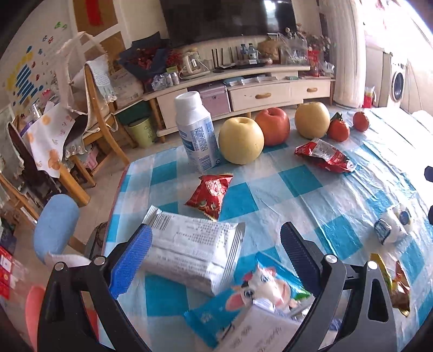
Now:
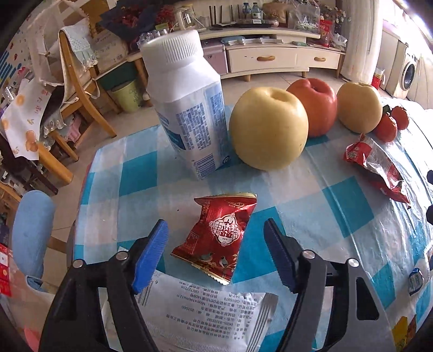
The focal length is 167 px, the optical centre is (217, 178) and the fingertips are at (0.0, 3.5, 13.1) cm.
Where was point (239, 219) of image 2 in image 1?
[222, 184]
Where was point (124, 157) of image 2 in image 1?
[153, 165]
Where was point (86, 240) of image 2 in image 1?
[122, 211]
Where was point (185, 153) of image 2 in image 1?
[194, 153]
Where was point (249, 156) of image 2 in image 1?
[229, 156]
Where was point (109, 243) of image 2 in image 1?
[141, 210]
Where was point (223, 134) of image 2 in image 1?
[214, 144]
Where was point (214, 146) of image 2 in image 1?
[210, 151]
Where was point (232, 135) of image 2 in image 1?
[219, 145]
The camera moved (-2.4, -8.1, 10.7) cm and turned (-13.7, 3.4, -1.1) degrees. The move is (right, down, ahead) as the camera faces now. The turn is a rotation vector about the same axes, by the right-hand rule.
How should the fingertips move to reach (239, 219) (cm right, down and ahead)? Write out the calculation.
In image 1: (222, 184)
Lens distortion: small
Without the rotation = (222, 184) rotated by (13.7, -3.4, 1.1) degrees = (212, 144)
Parallax in y = 144 − 219 = -75 px
Pixels from centre = 144 − 178 = -34 px
Depth = (focal length × move down − pixels from centre × move ahead) ÷ parallax = (167 × (-8.1) − (-34) × 10.7) ÷ (-75) = (-1352.7 − (-363.8)) ÷ (-75) = -988.9 ÷ (-75) = 13.2 cm
Right of the camera = (x − centre x) × depth ÷ focal length = (239 − 217) × 13.2 ÷ 167 = 1.7 cm
Down from the camera = (y − centre y) × depth ÷ focal length = (219 − 178) × 13.2 ÷ 167 = 3.2 cm
From the fingertips = (right, down, depth) − fingertips = (1.7, 3.2, 13.2) − (0.0, 3.5, 13.1) = (1.7, -0.3, 0.1) cm
Between the fingers? yes
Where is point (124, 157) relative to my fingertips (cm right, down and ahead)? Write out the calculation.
In image 1: (153, 165)
Lens distortion: noticeable, but triangulation still works here
Without the rotation = (153, 165) rotated by (13.7, -3.4, 1.1) degrees = (138, 121)
Parallax in y = 121 − 157 = -36 px
Pixels from centre = 121 − 178 = -57 px
Depth = (focal length × move down − pixels from centre × move ahead) ÷ parallax = (167 × (-8.1) − (-57) × 10.7) ÷ (-36) = (-1352.7 − (-609.9)) ÷ (-36) = -742.8 ÷ (-36) = 20.6 cm
Right of the camera ≈ -13.0 cm
Down from the camera ≈ -3.0 cm
From the fingertips = (right, down, depth) − fingertips = (-13.0, -3.0, 20.6) − (0.0, 3.5, 13.1) = (-13.0, -6.5, 7.5) cm
Between the fingers? no
